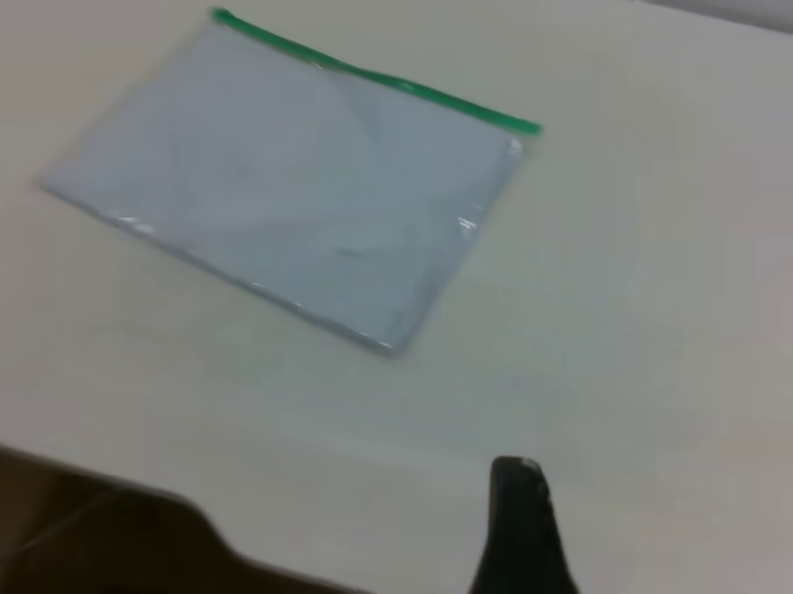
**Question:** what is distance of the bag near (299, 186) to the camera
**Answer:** Somewhere near 58.6 cm.

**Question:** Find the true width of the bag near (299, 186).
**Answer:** My estimate is 30.9 cm.

